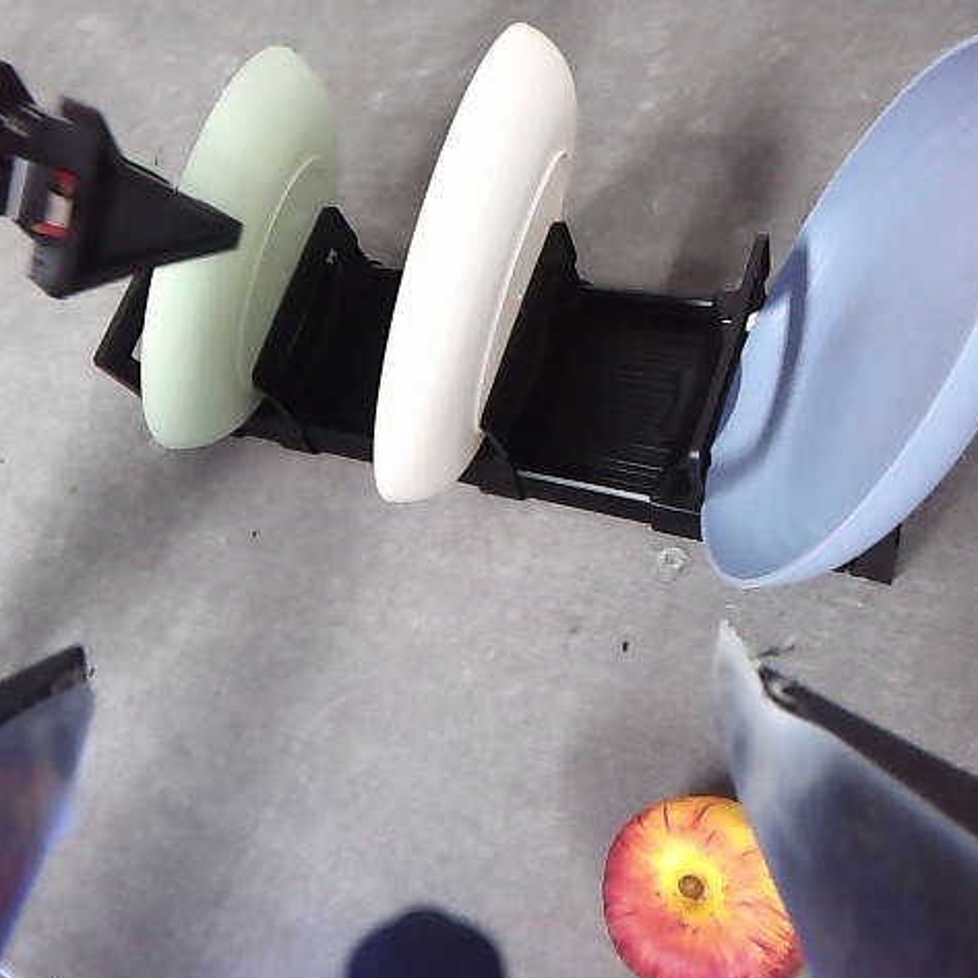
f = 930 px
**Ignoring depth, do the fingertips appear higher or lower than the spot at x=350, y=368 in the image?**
Lower.

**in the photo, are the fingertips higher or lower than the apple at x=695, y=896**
Higher.

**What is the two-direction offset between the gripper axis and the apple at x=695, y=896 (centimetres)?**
10 cm to the right, 17 cm down.

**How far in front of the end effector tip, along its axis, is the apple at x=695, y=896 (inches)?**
Around 5 in.

